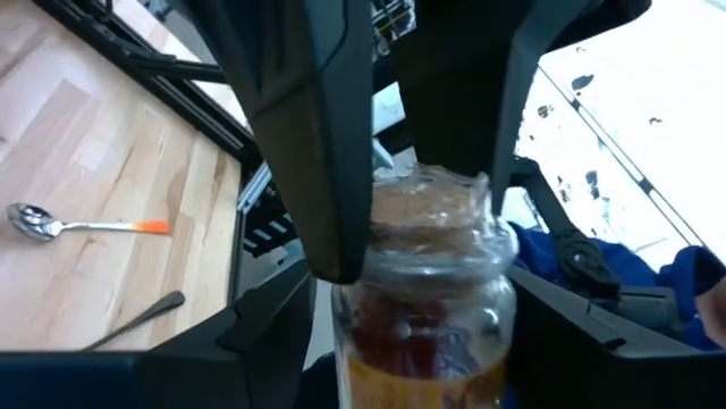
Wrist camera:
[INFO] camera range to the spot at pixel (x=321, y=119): 5.7 cm
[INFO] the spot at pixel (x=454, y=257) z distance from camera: 6.7 cm
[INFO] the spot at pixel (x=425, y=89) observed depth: 10.8 cm
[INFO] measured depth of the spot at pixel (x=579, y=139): 383.7 cm
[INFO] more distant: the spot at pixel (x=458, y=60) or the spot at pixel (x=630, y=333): The spot at pixel (x=458, y=60)
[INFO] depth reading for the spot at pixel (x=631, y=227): 314.2 cm
